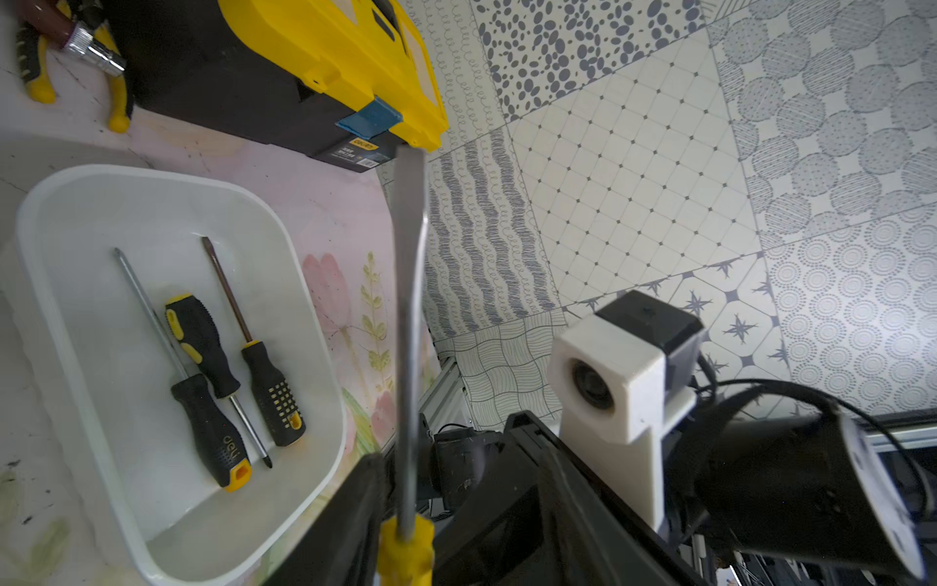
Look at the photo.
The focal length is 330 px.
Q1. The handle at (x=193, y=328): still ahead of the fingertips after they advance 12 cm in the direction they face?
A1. yes

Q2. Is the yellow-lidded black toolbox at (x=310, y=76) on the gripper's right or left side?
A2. left

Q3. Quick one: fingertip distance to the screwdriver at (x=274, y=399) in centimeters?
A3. ~26.7 cm

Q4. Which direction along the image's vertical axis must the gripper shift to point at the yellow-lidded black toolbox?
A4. up

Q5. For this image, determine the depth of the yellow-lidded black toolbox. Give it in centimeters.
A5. ~28.3 cm

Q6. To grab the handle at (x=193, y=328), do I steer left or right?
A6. left

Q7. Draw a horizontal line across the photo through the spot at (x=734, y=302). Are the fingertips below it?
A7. yes

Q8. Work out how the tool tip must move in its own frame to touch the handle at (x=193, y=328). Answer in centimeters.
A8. 20.6 cm left / 5.3 cm down / 14.8 cm forward

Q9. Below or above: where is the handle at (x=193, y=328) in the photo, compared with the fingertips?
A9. above

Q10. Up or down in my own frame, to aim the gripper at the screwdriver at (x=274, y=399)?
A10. down

